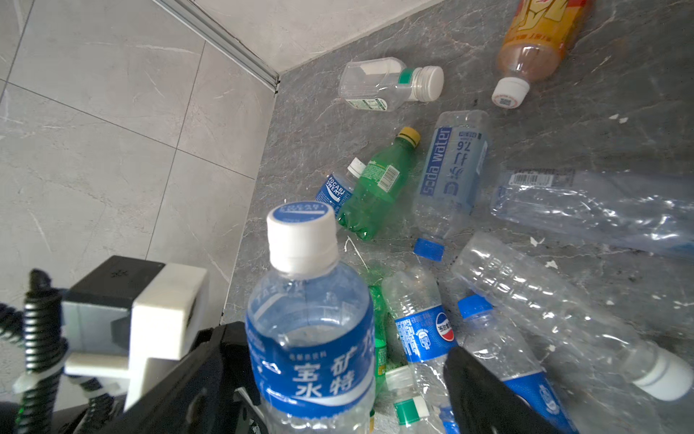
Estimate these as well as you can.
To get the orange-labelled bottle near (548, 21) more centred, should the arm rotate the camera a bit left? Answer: no
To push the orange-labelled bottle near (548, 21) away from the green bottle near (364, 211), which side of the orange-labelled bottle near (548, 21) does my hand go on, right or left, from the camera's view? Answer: left
